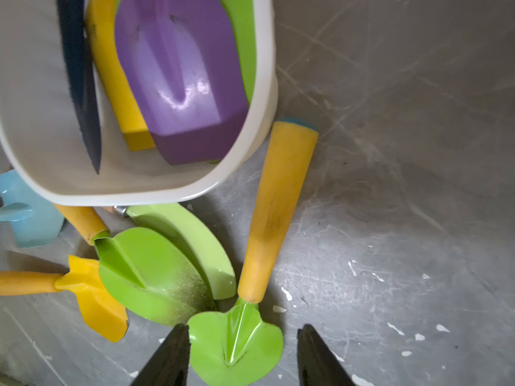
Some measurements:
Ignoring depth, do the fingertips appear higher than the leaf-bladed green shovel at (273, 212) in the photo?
No.
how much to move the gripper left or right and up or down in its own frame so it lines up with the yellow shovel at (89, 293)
The gripper should go 15.1 centimetres to the left and 8.8 centimetres down.
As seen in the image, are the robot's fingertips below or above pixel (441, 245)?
In the image, the robot's fingertips are below pixel (441, 245).
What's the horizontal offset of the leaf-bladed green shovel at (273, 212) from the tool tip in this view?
Maybe 1.8 centimetres to the right.
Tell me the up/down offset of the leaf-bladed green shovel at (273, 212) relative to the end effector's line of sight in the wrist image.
A correction of 2.7 centimetres up.
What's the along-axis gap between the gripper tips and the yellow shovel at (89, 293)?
10.5 centimetres or so.
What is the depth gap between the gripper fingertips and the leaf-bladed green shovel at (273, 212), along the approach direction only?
Approximately 5.1 centimetres.
